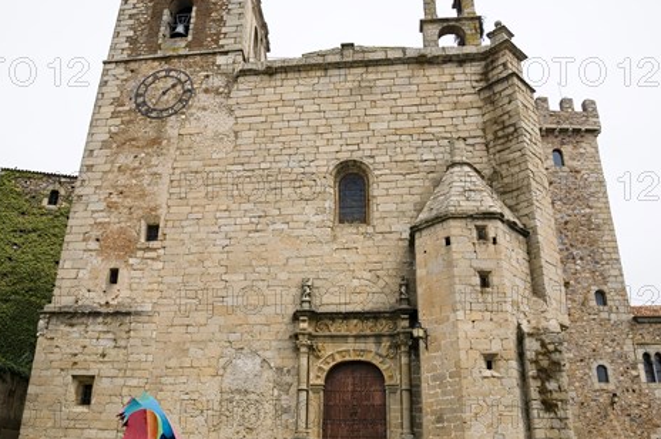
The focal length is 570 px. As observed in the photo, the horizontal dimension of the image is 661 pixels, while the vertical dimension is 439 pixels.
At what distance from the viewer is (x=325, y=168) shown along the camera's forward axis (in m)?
13.9

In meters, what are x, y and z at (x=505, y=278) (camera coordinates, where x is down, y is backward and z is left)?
(1.13, -11.01, -3.32)

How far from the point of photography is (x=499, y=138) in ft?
44.7

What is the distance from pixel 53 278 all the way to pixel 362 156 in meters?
11.1

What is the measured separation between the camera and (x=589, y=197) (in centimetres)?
2218

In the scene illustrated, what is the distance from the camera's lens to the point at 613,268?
2075 cm

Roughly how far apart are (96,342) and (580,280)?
639 inches

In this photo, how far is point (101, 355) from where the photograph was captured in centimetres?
1241

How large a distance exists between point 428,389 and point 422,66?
27.1 ft

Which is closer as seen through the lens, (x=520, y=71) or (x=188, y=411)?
(x=188, y=411)

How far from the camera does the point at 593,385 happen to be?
19083mm

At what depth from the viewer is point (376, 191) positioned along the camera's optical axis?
1351 cm

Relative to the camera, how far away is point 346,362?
11913mm

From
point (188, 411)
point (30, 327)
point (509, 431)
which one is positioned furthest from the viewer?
point (30, 327)

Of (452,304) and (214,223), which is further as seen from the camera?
(214,223)

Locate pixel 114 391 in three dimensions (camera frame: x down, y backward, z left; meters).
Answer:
(3.64, -12.05, 4.57)

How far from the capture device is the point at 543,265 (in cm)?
1195

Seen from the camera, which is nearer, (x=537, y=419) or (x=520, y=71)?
(x=537, y=419)

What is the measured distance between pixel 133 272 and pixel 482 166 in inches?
335

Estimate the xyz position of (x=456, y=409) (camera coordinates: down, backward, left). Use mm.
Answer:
(3317, -10041, -2197)

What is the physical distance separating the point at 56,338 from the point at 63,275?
149 centimetres

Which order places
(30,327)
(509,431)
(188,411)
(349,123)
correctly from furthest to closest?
(30,327) > (349,123) > (188,411) > (509,431)

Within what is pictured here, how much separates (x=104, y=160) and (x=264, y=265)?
522 cm
